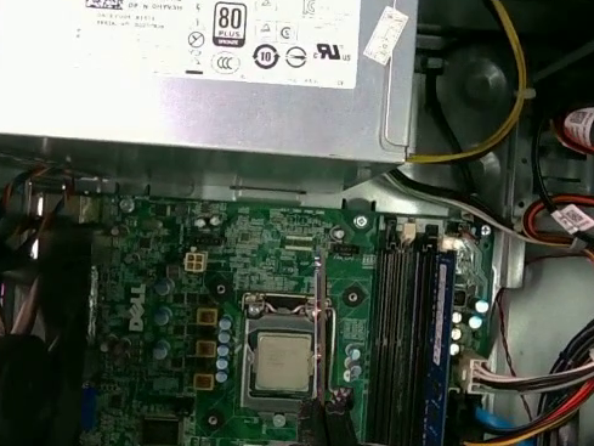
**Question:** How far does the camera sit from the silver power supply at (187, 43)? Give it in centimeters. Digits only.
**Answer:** 13.0

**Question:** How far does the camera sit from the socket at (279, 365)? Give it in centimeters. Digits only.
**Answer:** 26.7

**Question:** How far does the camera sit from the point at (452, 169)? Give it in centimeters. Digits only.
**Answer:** 28.7

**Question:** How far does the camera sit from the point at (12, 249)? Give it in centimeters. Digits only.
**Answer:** 19.9

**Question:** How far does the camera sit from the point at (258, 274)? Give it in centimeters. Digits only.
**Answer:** 27.2

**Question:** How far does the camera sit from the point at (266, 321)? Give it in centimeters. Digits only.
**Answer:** 26.8

